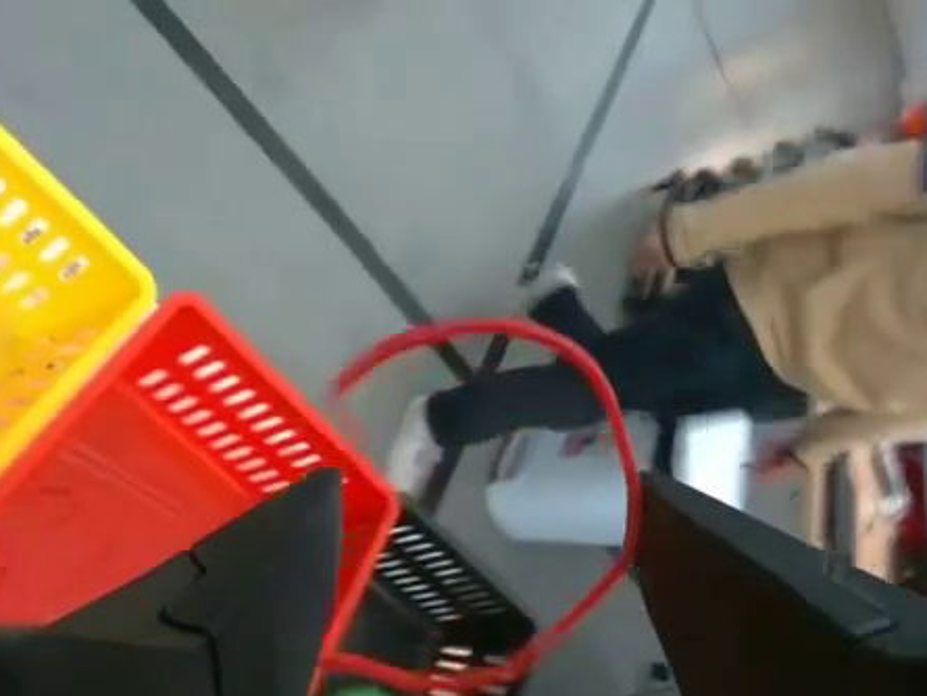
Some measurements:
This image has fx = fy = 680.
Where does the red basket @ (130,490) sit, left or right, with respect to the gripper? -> left
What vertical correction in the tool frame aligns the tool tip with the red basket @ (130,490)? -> down 66 millimeters
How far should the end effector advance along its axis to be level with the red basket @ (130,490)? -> 114 millimeters
